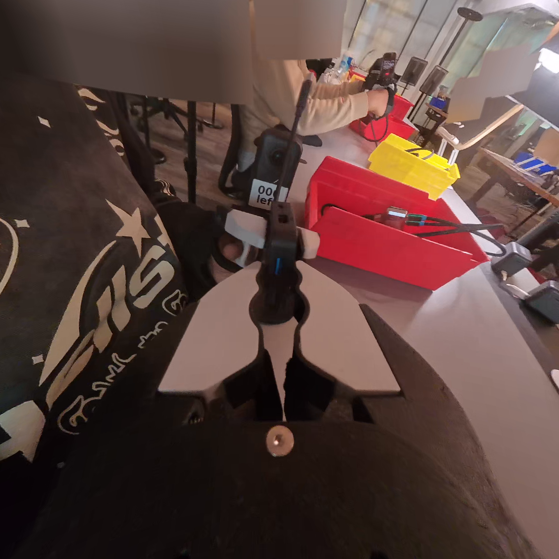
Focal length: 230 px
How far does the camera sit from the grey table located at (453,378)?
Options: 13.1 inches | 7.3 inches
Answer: 13.1 inches
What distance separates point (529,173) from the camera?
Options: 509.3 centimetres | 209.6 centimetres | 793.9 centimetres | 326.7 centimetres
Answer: 209.6 centimetres
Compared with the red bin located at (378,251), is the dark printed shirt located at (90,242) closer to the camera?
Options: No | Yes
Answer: Yes
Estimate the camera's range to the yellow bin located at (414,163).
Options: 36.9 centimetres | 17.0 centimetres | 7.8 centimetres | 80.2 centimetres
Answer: 80.2 centimetres
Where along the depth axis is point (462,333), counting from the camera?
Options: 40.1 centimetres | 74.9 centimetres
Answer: 40.1 centimetres
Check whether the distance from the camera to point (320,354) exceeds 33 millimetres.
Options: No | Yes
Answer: Yes
